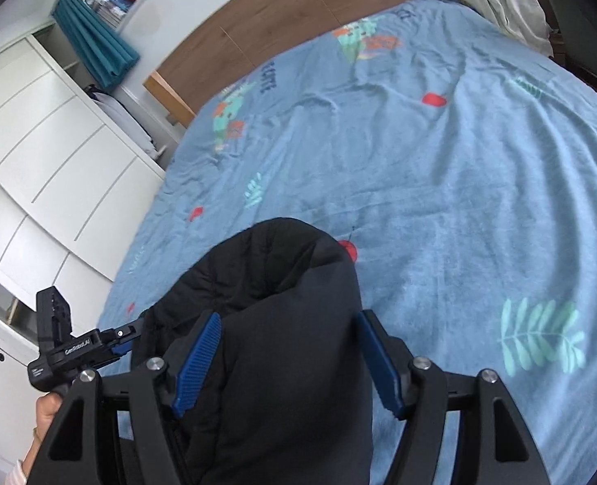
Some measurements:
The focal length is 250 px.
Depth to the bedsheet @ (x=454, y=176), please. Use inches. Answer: I'd say 8.6 in.
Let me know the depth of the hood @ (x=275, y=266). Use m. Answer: About 0.218 m.
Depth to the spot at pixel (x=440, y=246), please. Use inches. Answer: It's roughly 7.6 in from the lens.
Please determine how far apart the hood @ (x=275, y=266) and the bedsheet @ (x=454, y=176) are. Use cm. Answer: Best guess: 20.5 cm.
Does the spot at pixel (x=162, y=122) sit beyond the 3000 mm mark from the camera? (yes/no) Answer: No
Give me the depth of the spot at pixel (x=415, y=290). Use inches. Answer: Roughly 7.2 in.
